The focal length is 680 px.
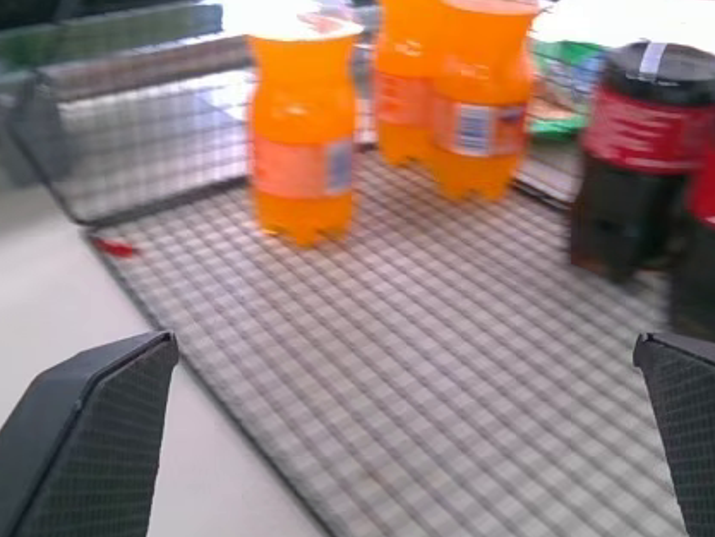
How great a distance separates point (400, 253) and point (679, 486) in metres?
0.315

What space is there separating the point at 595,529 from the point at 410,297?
15.6cm

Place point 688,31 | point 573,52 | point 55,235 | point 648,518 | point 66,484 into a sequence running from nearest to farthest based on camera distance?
point 66,484 < point 648,518 < point 688,31 < point 55,235 < point 573,52

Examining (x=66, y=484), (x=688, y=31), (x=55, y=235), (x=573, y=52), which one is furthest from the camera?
(x=573, y=52)

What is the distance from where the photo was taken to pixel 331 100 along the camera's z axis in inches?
14.04

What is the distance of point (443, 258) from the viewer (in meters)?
0.399

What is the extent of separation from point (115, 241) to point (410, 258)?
6.93 inches

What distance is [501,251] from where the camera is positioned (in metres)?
0.405

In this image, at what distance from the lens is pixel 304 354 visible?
0.325 meters

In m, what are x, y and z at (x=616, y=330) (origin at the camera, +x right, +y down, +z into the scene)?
(0.133, 0.032, 0.347)

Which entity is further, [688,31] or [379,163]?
[379,163]

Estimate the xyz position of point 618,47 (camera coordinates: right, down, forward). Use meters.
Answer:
(0.123, -0.104, 0.329)

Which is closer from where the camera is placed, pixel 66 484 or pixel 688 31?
pixel 66 484

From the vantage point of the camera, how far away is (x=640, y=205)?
13.35 inches

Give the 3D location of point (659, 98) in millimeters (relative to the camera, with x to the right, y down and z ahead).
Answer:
(135, -76, 310)

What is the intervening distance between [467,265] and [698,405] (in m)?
0.309

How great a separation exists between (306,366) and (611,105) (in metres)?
0.188

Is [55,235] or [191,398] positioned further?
[55,235]

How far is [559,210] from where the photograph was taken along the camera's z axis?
0.447 meters

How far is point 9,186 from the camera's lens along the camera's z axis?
45.2 centimetres

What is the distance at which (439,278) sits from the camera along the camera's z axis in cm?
38.3

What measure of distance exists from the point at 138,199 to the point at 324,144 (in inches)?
5.82

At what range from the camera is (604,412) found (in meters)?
0.300
